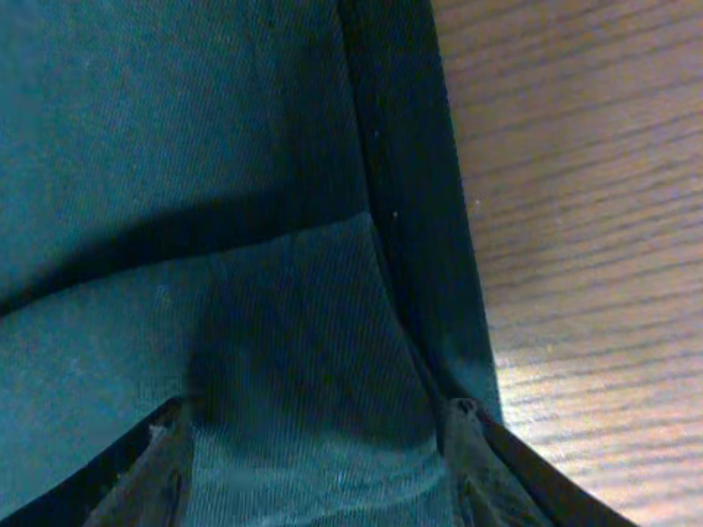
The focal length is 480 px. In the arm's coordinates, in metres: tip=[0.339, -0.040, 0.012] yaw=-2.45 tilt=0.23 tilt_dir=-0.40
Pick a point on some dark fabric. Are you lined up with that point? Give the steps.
Dark fabric: at (98, 138)
Spot straight below the gripper: (321, 412)
Error right in the picture ≈ -0.052 m
Error up in the picture ≈ 0.058 m
Picture right, in the arm's axes = (cos(yaw), sin(yaw)) = (cos(-2.45), sin(-2.45)) = (-0.770, -0.638)
Picture up, in the arm's axes = (-sin(yaw), cos(yaw)) = (0.638, -0.770)
Move = error right × picture right + error up × picture up = -0.052 × (-0.770, -0.638) + 0.058 × (0.638, -0.770) = (0.077, -0.011) m
Target = tip + move = (0.339, -0.040) + (0.077, -0.011) = (0.416, -0.051) m
Length of the move = √(0.077² + (-0.011)²) = 0.078 m
Lined up (within 0.02 m)? 0.078 ≥ 0.02, so no
